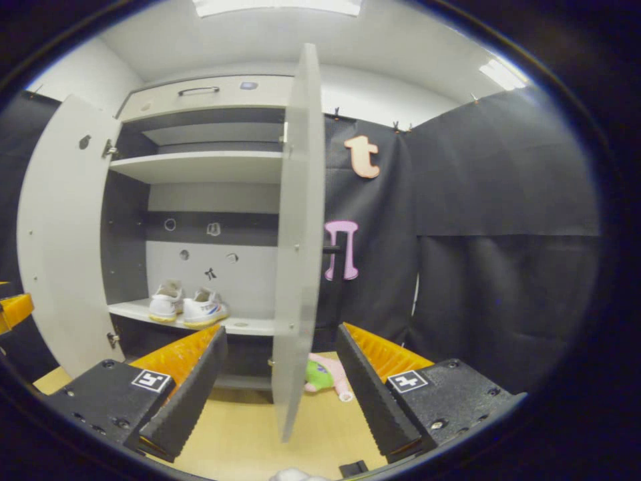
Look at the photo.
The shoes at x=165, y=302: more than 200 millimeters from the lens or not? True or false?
true

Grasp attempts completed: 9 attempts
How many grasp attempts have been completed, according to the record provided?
9 attempts

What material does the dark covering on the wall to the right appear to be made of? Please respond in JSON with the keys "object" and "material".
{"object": "dark wall covering", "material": "fabric"}

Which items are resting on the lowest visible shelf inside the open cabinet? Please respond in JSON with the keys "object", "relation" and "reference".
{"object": "pair of white shoes", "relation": "on", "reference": "lower shelf of the cabinet"}

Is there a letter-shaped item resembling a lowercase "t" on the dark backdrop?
Yes, an item shaped like a lowercase "t" is on the dark backdrop.

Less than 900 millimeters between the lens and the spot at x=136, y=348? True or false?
true

